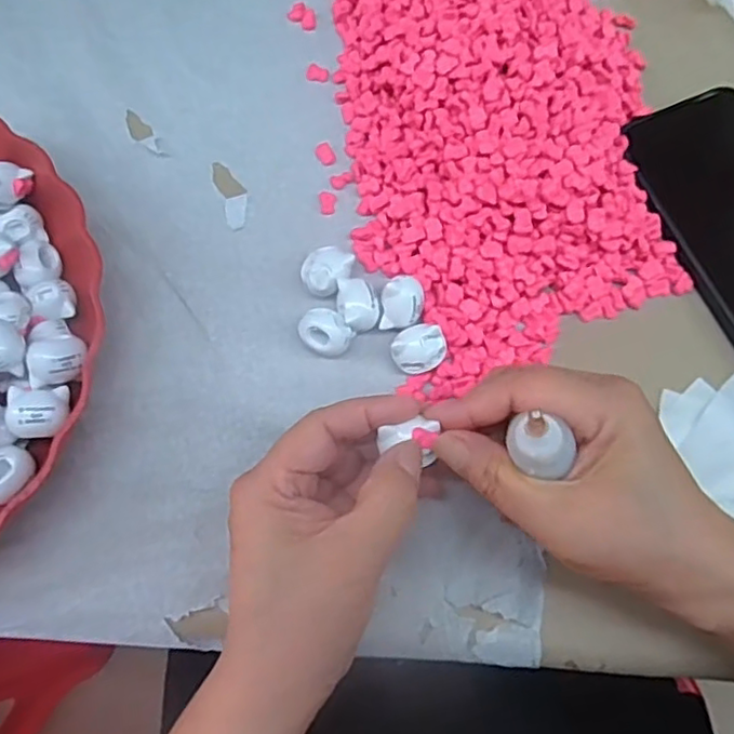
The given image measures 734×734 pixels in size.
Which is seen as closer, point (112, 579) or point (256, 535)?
point (256, 535)

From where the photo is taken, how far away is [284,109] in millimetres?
373

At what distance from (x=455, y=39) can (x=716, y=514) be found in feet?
0.813

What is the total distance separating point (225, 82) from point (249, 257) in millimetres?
112

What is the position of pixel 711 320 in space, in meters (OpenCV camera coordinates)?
(0.172, -0.024, 0.349)

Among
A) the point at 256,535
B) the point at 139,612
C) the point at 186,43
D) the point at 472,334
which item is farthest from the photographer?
the point at 186,43

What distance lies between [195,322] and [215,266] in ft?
0.106

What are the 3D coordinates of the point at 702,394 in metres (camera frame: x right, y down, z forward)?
(0.160, 0.012, 0.336)

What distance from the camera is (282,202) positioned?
357 millimetres

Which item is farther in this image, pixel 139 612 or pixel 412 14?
pixel 412 14

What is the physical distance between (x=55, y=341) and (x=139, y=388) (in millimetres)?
45

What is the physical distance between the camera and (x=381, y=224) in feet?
1.137

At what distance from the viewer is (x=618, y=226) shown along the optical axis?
1.103 feet

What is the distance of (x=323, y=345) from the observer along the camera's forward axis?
1.053 ft

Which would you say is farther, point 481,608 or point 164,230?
point 164,230

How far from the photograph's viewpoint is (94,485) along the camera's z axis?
30.7cm

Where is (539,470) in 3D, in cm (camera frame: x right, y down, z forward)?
(6.2, 3.7, 25.0)

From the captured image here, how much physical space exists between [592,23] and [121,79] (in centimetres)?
26.3

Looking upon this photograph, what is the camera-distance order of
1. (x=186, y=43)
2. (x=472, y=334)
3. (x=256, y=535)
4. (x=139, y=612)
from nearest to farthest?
(x=256, y=535) → (x=139, y=612) → (x=472, y=334) → (x=186, y=43)

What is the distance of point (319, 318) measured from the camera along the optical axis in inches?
12.59

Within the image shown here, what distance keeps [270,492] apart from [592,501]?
116mm

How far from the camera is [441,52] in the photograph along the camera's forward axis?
0.341 metres

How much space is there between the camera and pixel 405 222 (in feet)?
1.112
